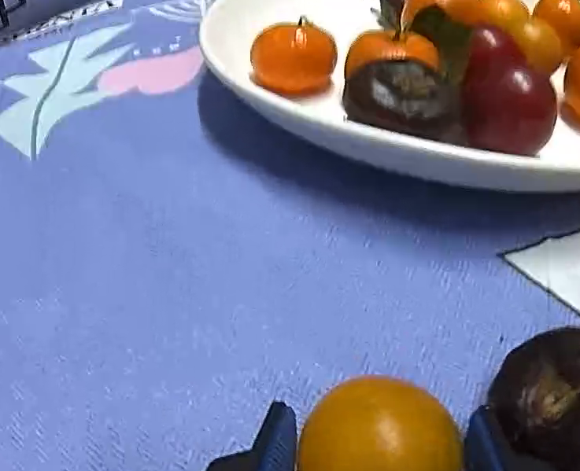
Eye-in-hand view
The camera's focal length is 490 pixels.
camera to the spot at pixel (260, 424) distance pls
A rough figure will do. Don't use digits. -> one hundred twenty-three millimetres
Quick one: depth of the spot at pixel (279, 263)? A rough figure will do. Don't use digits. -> one hundred sixty-one millimetres
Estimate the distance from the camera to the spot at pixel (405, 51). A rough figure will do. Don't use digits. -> one hundred eighty-three millimetres
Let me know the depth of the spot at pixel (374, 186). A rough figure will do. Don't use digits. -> one hundred eighty-three millimetres
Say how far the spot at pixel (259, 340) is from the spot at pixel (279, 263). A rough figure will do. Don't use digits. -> thirty millimetres
